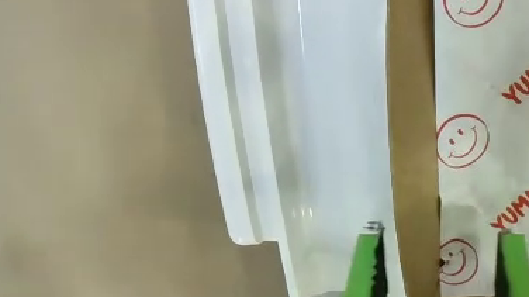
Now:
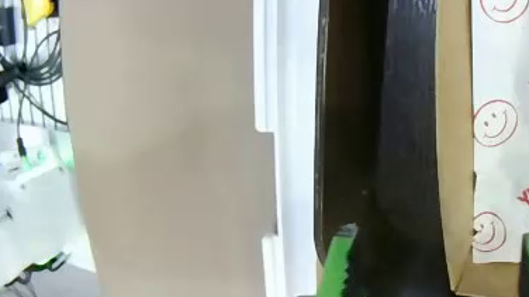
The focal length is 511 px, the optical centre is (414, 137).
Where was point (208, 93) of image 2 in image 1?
[121, 155]
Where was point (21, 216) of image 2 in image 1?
out of view
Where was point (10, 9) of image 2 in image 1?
out of view
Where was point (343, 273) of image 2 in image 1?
on the gripper
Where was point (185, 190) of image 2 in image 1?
out of view
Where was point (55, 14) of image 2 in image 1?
out of view
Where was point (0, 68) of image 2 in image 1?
out of view
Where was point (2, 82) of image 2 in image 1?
out of view
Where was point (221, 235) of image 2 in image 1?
out of view
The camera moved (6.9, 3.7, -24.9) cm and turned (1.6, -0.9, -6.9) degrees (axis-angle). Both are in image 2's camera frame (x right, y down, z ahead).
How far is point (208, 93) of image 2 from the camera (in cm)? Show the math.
In image 1: (121, 155)
Lens distortion: too large to triangulate
Depth by eye: about 43.2 cm
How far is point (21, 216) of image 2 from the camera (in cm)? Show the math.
In image 1: out of view, so can't triangulate
Depth by eye: about 54.5 cm
